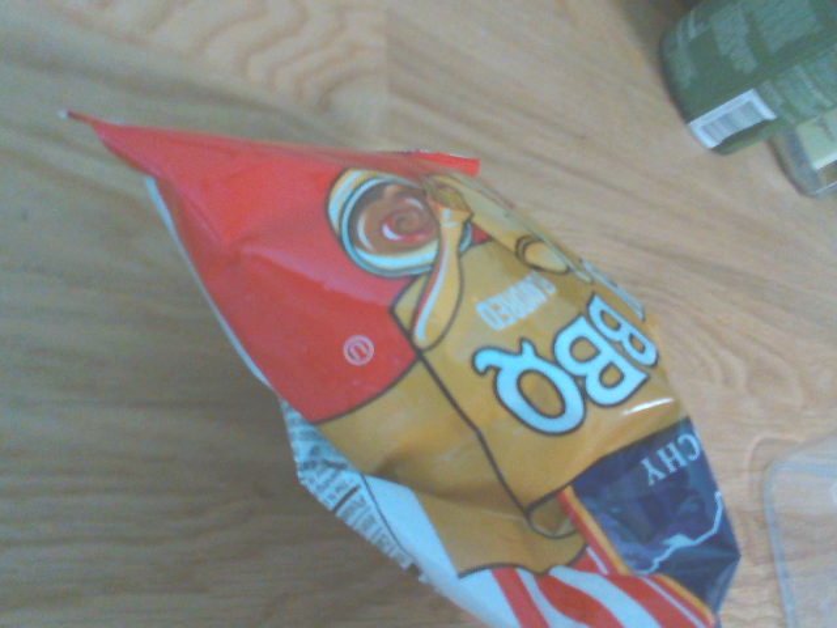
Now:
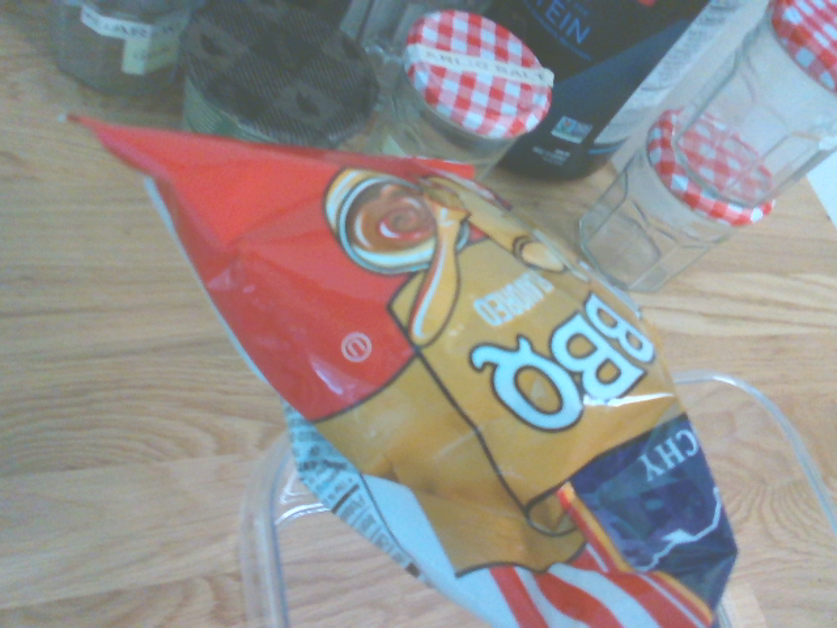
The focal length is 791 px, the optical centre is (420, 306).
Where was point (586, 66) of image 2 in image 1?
out of view
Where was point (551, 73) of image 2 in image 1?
out of view
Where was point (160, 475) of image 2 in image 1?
[692, 386]
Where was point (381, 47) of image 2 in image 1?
out of view
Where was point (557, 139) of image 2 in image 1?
out of view
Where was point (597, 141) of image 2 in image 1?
out of view
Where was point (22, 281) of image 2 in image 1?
[568, 139]
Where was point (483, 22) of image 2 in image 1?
out of view
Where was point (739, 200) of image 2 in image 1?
out of view
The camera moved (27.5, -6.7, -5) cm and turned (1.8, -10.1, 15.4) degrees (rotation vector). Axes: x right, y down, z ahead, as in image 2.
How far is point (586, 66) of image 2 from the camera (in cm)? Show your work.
Match in image 1: out of view, so can't triangulate
Depth ≈ 43.0 cm
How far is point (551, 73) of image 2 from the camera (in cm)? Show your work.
Match in image 1: out of view, so can't triangulate
Depth ≈ 41.8 cm
